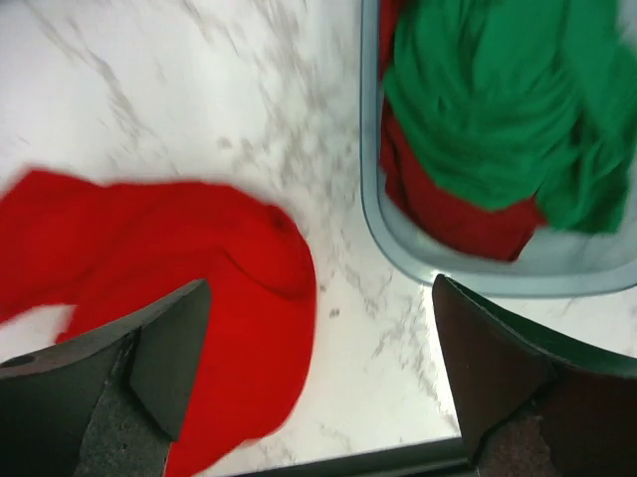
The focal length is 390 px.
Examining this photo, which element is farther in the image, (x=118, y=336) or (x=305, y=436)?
(x=305, y=436)

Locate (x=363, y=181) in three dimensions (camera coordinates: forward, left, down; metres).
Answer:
(0.320, -0.033, -0.048)

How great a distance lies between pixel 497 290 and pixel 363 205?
4.65 inches

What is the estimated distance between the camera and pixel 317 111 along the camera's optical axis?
351 millimetres

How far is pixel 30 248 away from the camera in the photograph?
1.126 ft

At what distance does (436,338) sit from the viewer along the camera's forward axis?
0.36m

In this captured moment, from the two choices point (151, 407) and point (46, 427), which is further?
point (151, 407)

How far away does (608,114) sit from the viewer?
0.925ft

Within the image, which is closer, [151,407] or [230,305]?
[151,407]

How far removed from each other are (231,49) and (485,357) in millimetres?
341

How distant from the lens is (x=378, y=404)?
1.205 ft

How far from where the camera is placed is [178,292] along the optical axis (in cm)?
12.7

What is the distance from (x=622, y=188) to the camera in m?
0.30

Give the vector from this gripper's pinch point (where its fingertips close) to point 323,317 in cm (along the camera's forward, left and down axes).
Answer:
(21.2, -0.2, 5.3)

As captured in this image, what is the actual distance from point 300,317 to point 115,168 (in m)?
0.21

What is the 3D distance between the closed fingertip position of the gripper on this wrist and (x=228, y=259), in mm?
173

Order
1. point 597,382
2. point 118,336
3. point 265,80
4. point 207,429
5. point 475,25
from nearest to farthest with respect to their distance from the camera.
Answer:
point 597,382 → point 118,336 → point 475,25 → point 207,429 → point 265,80

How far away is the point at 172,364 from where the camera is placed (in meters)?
0.11

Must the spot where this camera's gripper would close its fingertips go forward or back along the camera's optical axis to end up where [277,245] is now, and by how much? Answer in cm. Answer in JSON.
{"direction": "forward", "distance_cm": 15.7}

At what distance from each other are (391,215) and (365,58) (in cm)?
13.5

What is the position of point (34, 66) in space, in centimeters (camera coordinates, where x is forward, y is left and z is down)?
(34.5, 25.9, -15.6)

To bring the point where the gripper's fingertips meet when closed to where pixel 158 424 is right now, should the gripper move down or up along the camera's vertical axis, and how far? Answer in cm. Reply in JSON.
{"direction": "down", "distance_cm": 3.1}

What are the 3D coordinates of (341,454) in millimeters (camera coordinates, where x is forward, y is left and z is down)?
(370, -17, 205)

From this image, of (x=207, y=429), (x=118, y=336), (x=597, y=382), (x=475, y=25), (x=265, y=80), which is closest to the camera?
(x=597, y=382)

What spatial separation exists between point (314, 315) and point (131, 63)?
0.911 ft

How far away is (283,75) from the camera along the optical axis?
1.143ft

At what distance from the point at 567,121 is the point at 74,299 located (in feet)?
1.35
